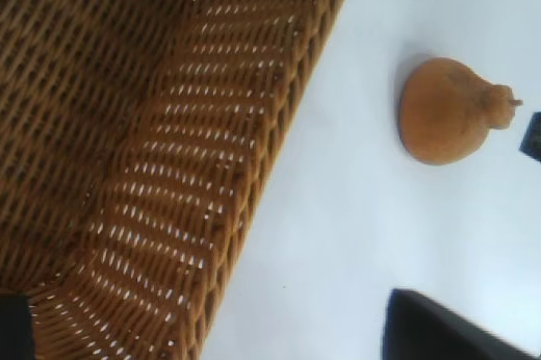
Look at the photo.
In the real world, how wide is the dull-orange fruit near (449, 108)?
Approx. 0.07 m
